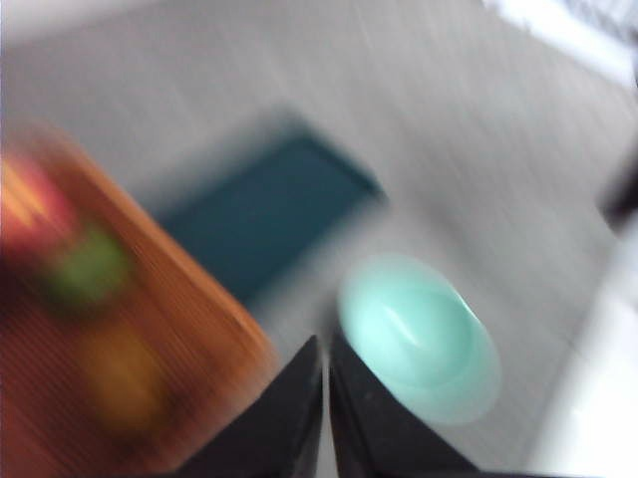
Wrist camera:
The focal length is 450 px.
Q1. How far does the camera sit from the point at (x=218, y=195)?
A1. That's 19.5 in.

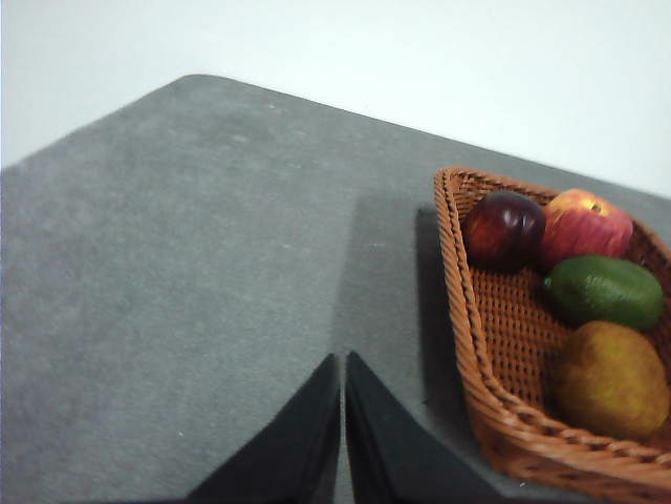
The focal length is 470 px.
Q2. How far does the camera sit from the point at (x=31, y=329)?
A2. That's 9.8 in.

